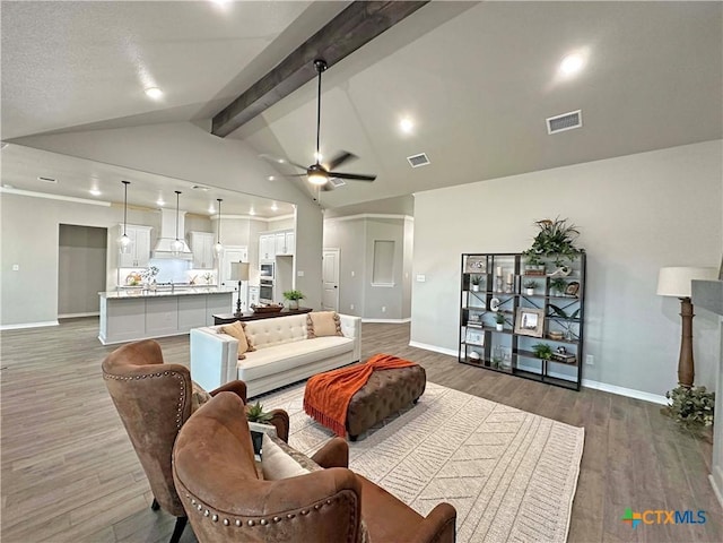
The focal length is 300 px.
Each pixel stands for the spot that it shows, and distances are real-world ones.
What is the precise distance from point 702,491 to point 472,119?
3994mm

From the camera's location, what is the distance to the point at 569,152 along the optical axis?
13.0 feet

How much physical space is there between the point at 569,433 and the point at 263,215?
8466 millimetres

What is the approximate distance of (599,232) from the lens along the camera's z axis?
3.98m

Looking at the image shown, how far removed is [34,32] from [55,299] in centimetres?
715

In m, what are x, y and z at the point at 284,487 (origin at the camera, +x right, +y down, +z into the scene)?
(-0.16, 0.45, 0.64)

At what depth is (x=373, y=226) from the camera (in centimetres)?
863

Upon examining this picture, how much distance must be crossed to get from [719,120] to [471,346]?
3.86 metres

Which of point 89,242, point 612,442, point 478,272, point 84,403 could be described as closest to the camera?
point 612,442

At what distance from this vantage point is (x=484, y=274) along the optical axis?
15.8 ft

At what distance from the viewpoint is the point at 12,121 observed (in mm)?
3236

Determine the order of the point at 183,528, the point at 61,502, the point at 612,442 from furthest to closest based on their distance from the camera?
the point at 612,442 → the point at 61,502 → the point at 183,528

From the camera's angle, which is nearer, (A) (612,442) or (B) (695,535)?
(B) (695,535)

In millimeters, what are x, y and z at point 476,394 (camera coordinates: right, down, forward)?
(1391, 1487, 3678)

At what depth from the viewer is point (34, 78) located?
8.21 feet

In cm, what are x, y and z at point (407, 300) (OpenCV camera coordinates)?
(133, 84, 879)

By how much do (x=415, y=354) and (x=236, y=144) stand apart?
5105 millimetres

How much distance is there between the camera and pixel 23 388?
137 inches

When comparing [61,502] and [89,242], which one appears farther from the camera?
[89,242]

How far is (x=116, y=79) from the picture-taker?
2898mm

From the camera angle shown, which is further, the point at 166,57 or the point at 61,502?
the point at 166,57

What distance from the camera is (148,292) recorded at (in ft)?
24.2

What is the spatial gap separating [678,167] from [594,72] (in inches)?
65.9
